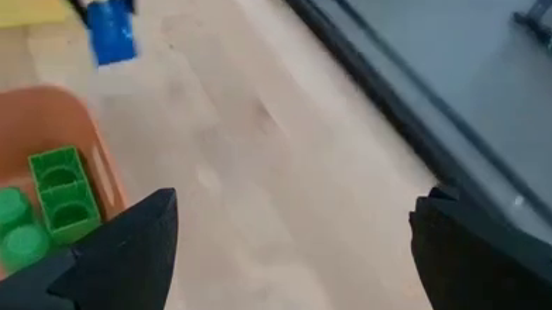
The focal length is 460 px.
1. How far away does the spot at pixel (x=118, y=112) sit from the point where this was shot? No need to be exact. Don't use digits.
fifteen inches
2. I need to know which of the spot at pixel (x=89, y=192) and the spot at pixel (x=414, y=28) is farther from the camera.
the spot at pixel (x=414, y=28)
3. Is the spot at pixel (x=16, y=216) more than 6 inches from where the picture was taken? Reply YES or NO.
YES
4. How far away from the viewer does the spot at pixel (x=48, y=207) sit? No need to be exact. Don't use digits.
eleven inches
